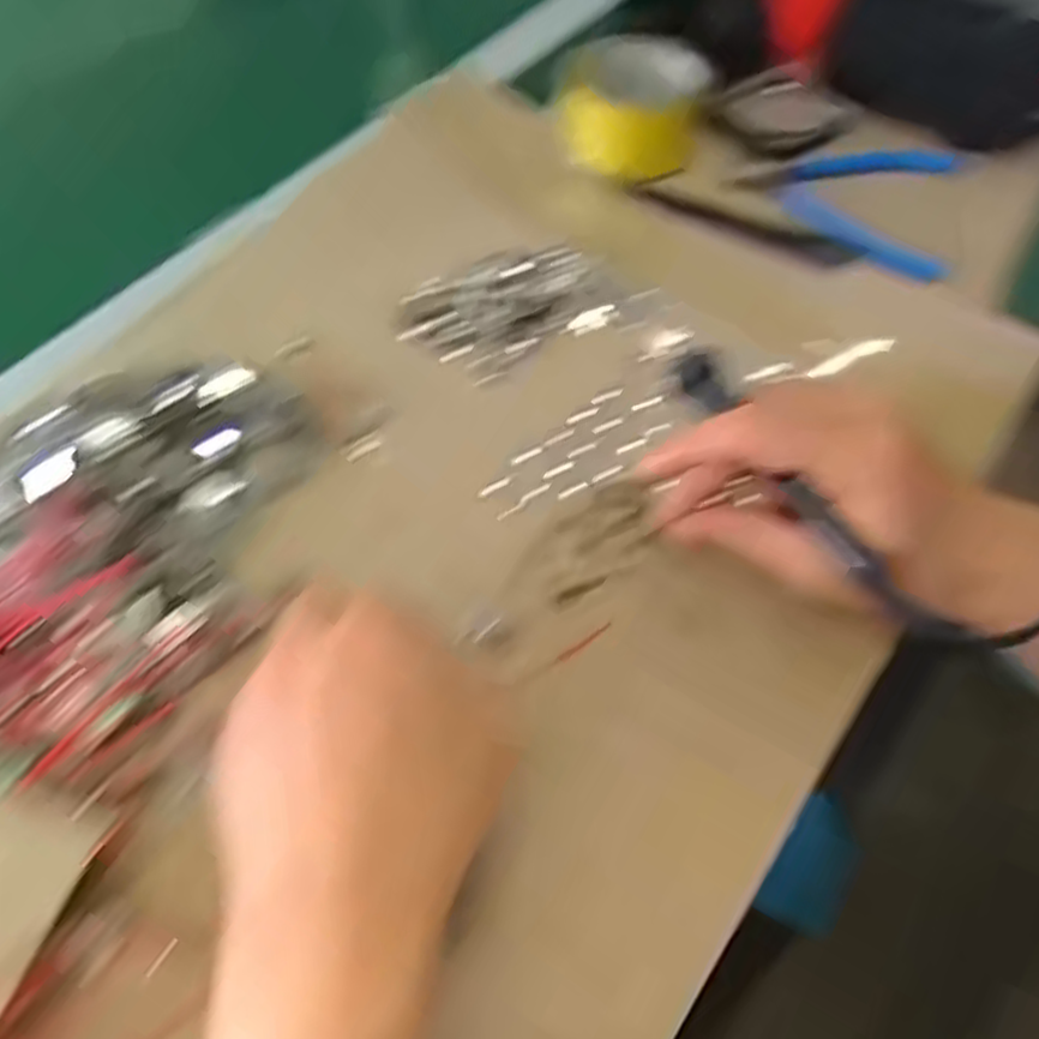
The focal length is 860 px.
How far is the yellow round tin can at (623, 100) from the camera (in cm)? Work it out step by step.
Edges: (556, 85), (713, 85)
True size: about 9.9 cm
Size in pixels = 713 - 556 = 157 px
Distance = focal length * true size / size in pixels = 860 * 9.9 / 157 = 54.2 cm
